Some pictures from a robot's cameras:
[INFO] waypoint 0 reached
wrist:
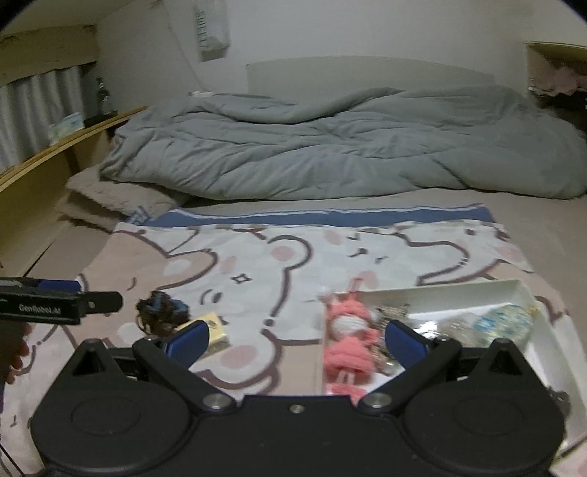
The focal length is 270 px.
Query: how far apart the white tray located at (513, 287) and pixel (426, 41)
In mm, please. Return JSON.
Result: {"estimate_mm": 1120}
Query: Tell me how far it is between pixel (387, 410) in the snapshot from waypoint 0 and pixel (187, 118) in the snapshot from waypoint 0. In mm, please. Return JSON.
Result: {"estimate_mm": 1037}
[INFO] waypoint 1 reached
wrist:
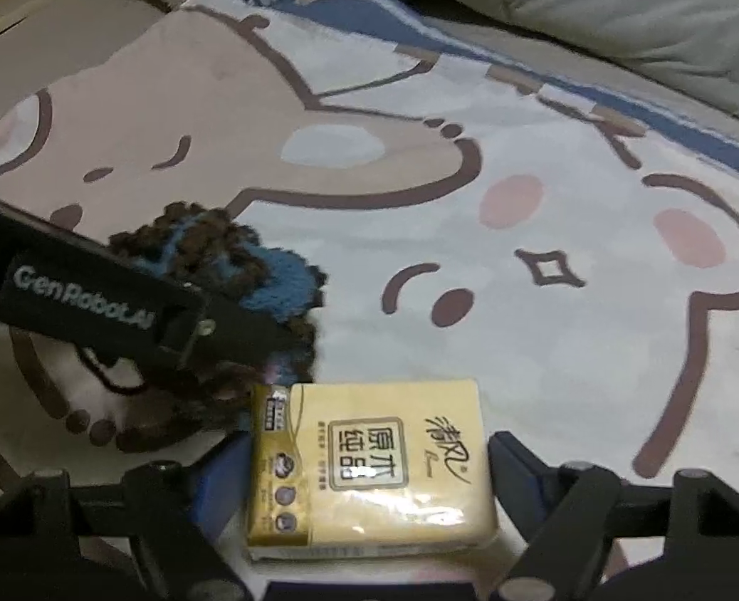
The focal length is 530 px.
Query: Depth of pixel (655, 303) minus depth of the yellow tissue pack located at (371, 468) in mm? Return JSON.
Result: {"estimate_mm": 97}
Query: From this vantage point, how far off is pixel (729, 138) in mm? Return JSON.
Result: {"estimate_mm": 344}
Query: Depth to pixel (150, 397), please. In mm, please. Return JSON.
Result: {"estimate_mm": 205}
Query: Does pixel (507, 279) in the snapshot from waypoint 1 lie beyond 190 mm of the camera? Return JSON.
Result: {"estimate": true}
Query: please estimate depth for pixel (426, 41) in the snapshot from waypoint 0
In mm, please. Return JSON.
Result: {"estimate_mm": 820}
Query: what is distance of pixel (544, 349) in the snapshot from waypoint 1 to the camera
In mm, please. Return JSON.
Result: {"estimate_mm": 216}
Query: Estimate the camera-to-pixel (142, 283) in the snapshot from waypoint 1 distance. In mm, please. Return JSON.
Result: {"estimate_mm": 116}
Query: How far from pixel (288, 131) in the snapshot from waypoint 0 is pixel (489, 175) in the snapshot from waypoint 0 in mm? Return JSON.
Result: {"estimate_mm": 659}
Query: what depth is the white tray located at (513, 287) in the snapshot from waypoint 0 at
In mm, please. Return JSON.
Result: {"estimate_mm": 328}
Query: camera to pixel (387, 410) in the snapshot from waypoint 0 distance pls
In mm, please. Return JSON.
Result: {"estimate_mm": 52}
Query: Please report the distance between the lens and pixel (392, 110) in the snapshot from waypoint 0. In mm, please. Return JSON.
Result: {"estimate_mm": 845}
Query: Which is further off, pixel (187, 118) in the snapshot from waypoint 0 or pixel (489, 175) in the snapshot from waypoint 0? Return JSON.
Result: {"estimate": "pixel (187, 118) in the snapshot from waypoint 0"}
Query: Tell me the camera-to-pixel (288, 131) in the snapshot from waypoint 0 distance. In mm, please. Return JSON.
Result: {"estimate_mm": 852}
